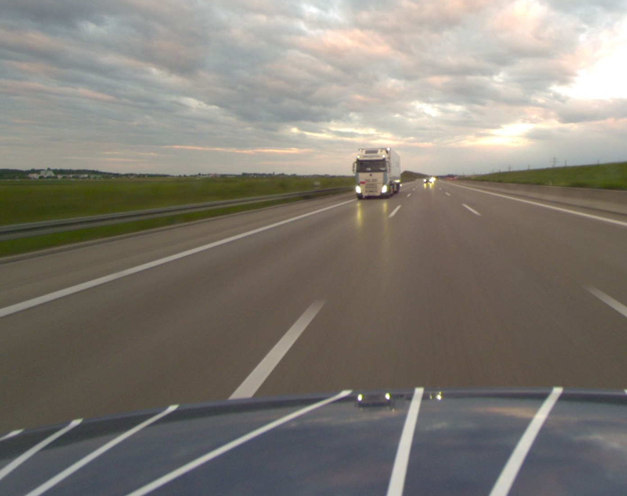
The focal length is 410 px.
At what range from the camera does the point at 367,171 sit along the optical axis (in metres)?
30.3

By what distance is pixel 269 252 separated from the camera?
33.8ft

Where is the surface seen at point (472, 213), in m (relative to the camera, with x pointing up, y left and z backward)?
(1.36, -6.79, -16.49)

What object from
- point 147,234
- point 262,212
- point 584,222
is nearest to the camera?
point 584,222

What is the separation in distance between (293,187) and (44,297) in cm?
3071

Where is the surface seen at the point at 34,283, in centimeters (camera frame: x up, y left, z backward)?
(-50, 460, -880)

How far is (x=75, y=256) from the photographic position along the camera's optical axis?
38.3 feet

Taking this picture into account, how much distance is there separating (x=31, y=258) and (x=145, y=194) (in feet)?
30.1

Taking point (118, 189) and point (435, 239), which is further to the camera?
point (118, 189)

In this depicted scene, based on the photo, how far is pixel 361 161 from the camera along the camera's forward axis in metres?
30.6

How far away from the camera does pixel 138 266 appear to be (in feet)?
32.0

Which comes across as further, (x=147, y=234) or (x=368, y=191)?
(x=368, y=191)

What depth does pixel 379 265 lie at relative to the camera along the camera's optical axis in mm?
7876

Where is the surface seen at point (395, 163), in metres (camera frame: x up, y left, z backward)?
(7.30, -7.23, -34.87)

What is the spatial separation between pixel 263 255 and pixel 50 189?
10179 mm

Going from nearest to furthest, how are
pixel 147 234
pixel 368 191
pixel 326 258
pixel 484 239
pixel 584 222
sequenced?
pixel 326 258 → pixel 484 239 → pixel 584 222 → pixel 147 234 → pixel 368 191

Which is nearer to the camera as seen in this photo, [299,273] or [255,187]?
[299,273]

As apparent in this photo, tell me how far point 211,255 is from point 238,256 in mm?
762

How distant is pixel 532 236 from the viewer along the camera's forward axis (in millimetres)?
9820

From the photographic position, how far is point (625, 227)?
10010 millimetres

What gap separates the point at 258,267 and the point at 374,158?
23.1 m

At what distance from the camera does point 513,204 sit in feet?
65.1

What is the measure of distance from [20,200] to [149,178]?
245 inches
